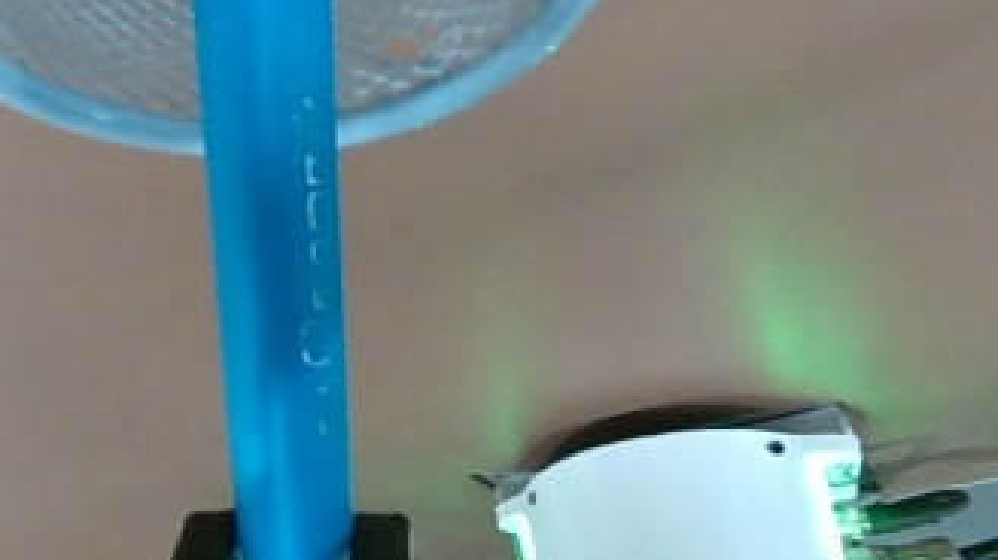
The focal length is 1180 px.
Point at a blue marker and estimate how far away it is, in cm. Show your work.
Pixel: (272, 296)
Edges: (216, 275), (340, 269)
Apparent span = √((340 - 216)² + (275 - 269)²) = 124 px
True span ≈ 1.5 cm
Distance from the camera = focal length · true span / apparent span = 1180 · 1.5 / 124 = 14.3 cm
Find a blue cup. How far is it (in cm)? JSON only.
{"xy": [92, 53], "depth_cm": 16.7}
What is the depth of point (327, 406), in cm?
14.4
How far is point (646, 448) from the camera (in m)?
0.543
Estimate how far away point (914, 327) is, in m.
0.484
